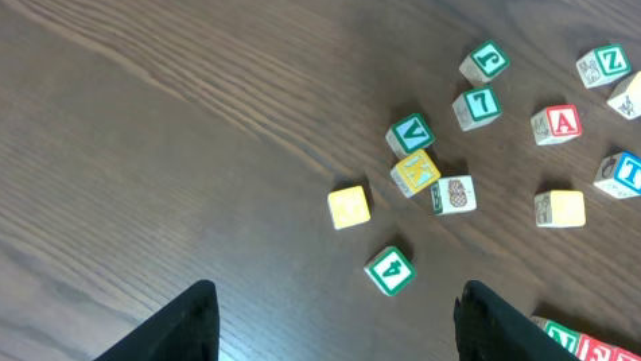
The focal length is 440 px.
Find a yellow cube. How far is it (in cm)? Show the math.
Pixel: (416, 175)
Edge pixels: (398, 184), (431, 162)
Size in the image = sqrt((431 - 398)^2 + (184 - 162)^2) = 40 px
Physical size ≈ 3.5 cm
Distance from the camera = focal length * physical size / size in the image = 440 * 3.5 / 40 = 38.5 cm
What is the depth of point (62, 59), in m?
0.42
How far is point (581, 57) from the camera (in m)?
0.45
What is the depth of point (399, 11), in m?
0.45
